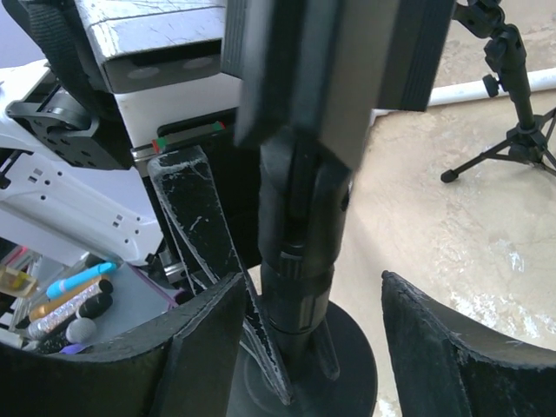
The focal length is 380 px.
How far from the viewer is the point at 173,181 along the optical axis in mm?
148

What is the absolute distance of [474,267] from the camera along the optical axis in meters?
0.406

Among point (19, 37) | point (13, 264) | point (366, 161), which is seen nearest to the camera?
point (366, 161)

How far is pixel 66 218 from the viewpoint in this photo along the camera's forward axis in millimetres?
494

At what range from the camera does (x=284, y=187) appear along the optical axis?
0.096 meters

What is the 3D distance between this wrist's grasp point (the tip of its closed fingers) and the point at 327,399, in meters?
0.074

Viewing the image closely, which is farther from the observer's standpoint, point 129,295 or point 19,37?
point 129,295

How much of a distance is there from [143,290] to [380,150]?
538 mm

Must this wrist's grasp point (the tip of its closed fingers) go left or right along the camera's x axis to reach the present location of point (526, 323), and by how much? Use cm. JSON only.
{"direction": "right", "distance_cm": 23.1}

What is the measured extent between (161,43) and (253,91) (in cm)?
4.8

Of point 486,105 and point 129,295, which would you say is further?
point 129,295

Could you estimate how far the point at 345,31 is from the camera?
2.76 inches

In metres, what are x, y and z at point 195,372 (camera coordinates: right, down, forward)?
(-0.019, 0.039, 0.091)

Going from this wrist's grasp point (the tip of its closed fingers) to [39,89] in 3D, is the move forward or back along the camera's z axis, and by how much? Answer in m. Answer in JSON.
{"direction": "forward", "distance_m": 0.127}

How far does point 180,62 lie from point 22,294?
1436mm

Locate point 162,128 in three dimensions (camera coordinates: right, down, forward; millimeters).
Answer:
(-47, -33, 159)

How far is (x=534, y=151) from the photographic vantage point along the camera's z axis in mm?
383

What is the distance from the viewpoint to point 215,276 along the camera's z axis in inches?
6.56

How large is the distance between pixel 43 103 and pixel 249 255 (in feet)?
0.603

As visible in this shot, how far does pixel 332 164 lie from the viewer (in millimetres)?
88

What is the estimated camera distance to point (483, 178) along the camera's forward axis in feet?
1.503

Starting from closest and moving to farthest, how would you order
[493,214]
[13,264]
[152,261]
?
1. [493,214]
2. [152,261]
3. [13,264]

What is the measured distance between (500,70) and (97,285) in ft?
2.723

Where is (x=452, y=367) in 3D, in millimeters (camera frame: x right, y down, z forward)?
(34, 31, 70)

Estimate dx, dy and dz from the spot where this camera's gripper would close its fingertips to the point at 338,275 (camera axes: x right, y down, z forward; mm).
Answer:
(72, 66, 373)

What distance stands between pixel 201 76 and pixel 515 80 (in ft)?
1.030

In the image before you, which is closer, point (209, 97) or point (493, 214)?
point (209, 97)
